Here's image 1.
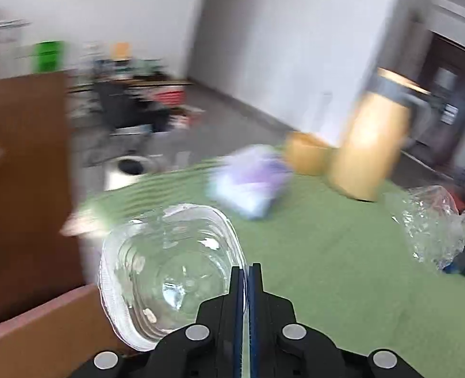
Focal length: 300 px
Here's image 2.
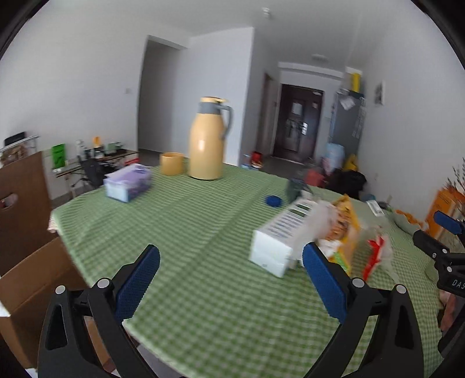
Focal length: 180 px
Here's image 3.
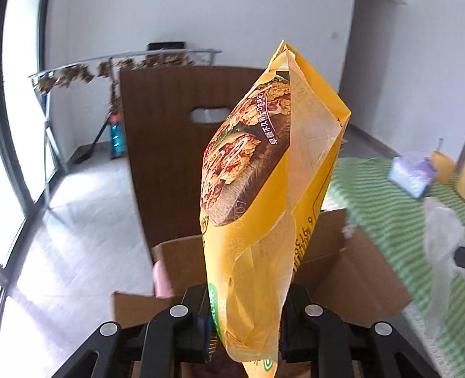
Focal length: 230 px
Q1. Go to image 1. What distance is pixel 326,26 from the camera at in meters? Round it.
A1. 2.8 metres

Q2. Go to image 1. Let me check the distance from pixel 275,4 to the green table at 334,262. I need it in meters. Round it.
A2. 3.5 metres

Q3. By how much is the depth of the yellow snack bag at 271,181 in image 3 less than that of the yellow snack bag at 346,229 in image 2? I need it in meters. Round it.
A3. 0.2 metres

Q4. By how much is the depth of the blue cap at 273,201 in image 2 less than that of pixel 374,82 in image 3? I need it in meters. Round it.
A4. 2.5 metres

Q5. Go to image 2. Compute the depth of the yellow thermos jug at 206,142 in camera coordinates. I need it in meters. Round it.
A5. 0.6 metres

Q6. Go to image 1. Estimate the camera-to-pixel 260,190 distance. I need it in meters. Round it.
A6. 0.5 metres

